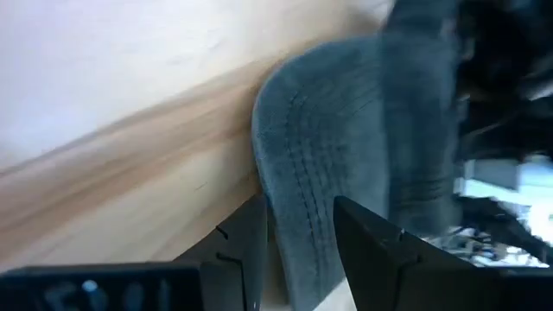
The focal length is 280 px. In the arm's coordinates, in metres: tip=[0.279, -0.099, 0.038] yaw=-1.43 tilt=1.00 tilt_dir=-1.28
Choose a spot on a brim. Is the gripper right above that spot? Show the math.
Brim: at (297, 187)
Spot straight below the gripper: (217, 186)
Error right in the image ≈ 0.026 m
Error up in the image ≈ -0.003 m
Image right, in the arm's axes = (cos(yaw), sin(yaw)) = (cos(-1.43), sin(-1.43)) = (0.140, -0.990)
Image up, in the arm's axes = (-sin(yaw), cos(yaw)) = (0.990, 0.140)
Move = error right × image right + error up × image up = 0.026 × (0.140, -0.990) + (-0.003) × (0.990, 0.140) = (0.001, -0.026) m
Target = tip + move = (0.279, -0.099) + (0.001, -0.026) = (0.280, -0.125) m
Distance to move = √(0.001² + (-0.026)²) = 0.026 m
Lined up (within 0.02 m)? 0.026 ≥ 0.02, so no
